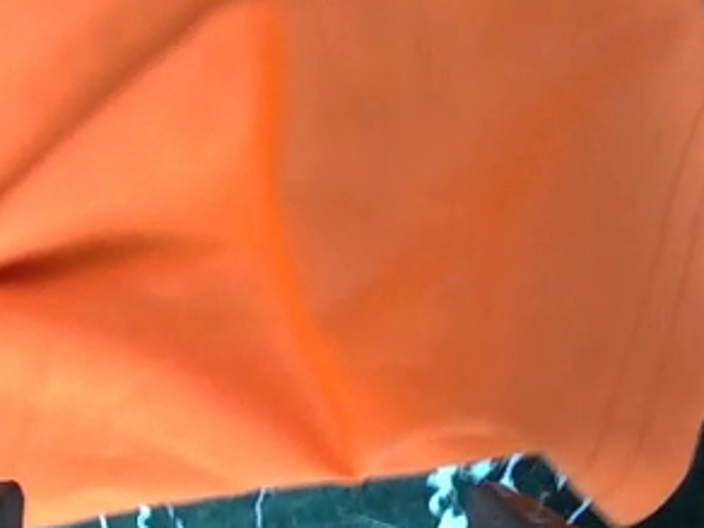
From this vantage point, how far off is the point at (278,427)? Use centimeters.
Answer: About 22.6 cm.
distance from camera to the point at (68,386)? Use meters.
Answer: About 0.229 m.
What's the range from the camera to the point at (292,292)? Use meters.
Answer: About 0.228 m.
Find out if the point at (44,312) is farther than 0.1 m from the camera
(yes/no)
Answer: Yes.
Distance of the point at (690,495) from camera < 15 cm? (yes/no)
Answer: No.
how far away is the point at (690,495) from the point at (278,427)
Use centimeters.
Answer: About 12.7 cm.
